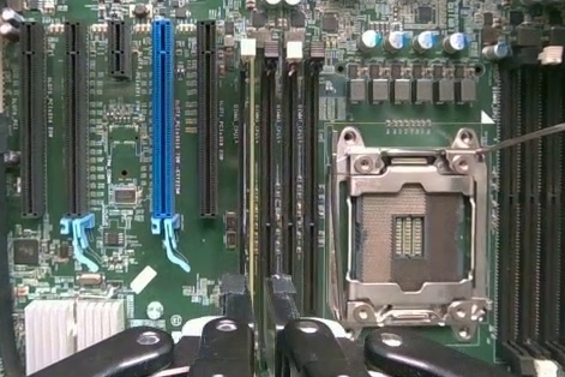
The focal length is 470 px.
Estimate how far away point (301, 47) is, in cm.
20.7
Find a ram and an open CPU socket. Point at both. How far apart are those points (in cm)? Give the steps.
Ram: at (258, 173), depth ≈ 22.4 cm
Open CPU socket: at (408, 228), depth ≈ 22.5 cm
Difference across the image ≈ 7.7 cm
Depth difference = 22.5 − 22.4 = 0.1 cm
Straight-line distance = √(difference across the image² + depth difference²) = √(7.7² + 0.1²) = 7.7 cm
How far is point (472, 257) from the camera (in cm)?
22.2
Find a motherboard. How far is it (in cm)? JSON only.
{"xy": [122, 245], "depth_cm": 22.6}
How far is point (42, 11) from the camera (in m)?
0.225
